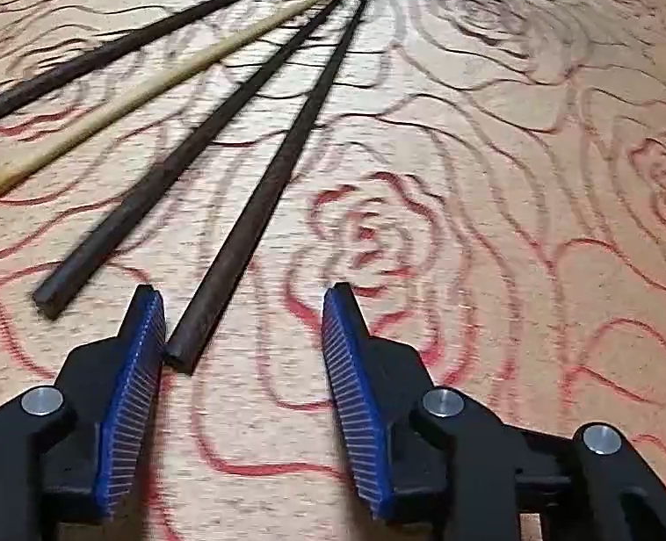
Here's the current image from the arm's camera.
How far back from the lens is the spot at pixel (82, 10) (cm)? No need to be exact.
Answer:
22 cm
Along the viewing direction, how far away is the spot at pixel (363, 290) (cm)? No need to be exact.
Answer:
14 cm
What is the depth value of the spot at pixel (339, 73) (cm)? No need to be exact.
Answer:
20 cm
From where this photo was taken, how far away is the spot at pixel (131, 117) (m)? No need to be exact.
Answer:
0.17 m
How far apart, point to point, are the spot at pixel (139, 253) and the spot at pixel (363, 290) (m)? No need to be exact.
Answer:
0.06 m
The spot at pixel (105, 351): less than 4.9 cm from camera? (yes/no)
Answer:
no
